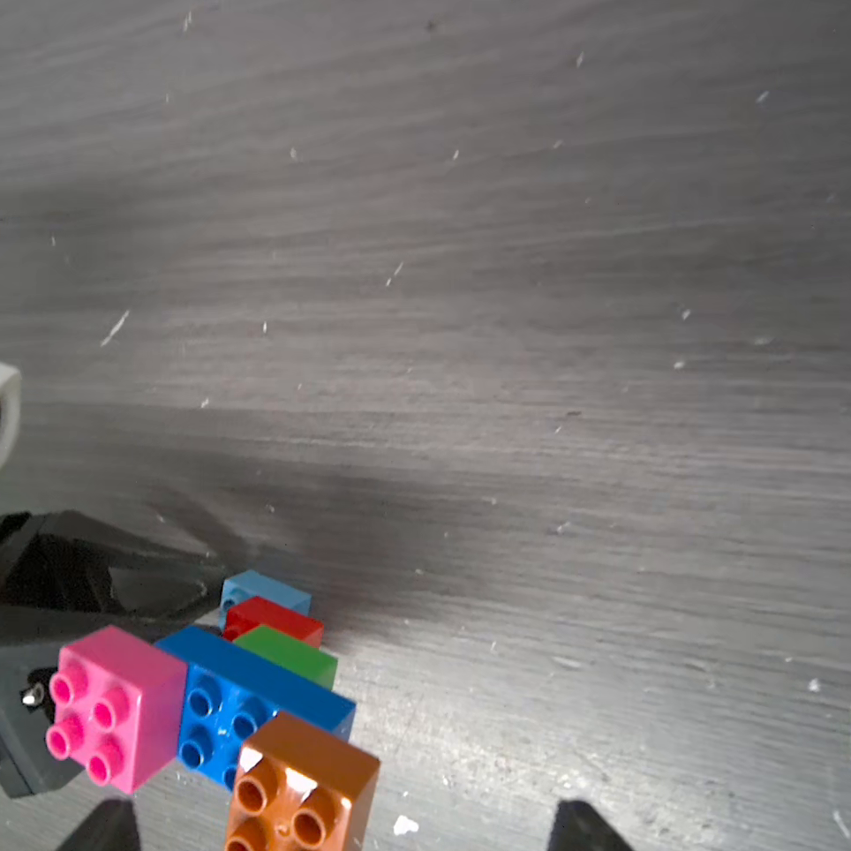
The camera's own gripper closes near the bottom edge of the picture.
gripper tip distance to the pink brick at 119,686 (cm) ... 9.6
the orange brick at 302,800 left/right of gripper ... left
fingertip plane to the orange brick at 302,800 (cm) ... 3.3
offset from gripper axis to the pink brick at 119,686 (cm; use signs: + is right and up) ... [-6.8, -3.1]
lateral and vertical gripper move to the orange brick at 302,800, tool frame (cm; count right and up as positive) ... [-1.6, -3.8]
